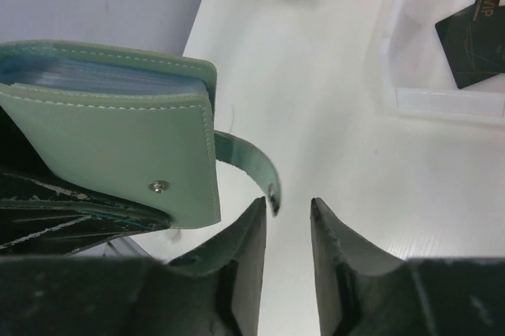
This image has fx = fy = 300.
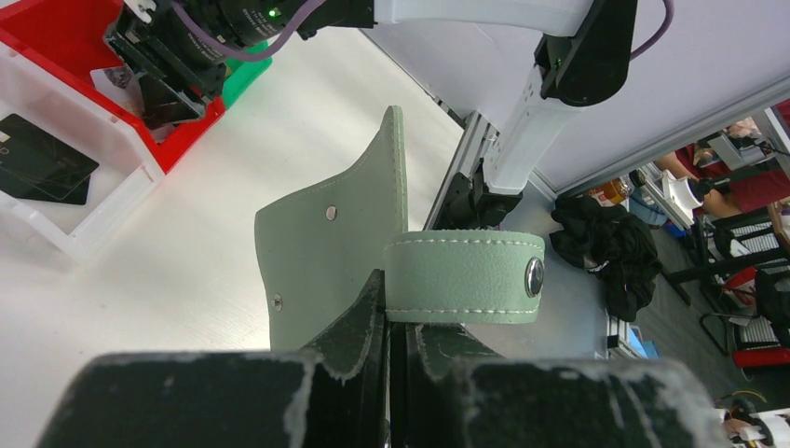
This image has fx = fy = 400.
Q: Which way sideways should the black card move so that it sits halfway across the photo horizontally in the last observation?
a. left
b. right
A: b
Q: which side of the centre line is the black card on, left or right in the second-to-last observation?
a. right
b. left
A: a
